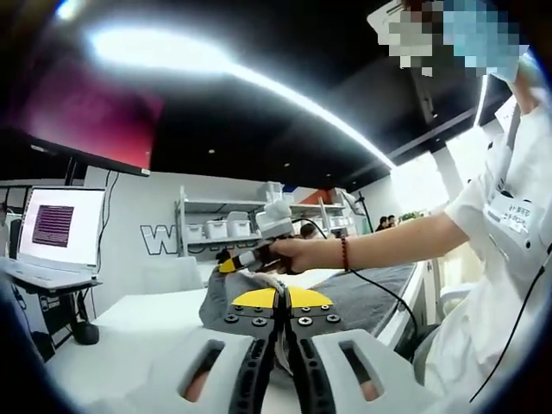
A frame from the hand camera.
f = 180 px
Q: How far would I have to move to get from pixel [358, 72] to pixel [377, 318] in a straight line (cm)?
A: 239.0 cm
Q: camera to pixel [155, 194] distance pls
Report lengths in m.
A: 2.400 m
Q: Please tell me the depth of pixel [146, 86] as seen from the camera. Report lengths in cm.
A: 123.5 cm
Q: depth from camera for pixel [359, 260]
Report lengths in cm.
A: 28.8 cm
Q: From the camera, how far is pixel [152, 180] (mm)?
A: 2409 mm
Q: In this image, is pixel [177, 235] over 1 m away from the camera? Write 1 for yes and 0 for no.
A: 1
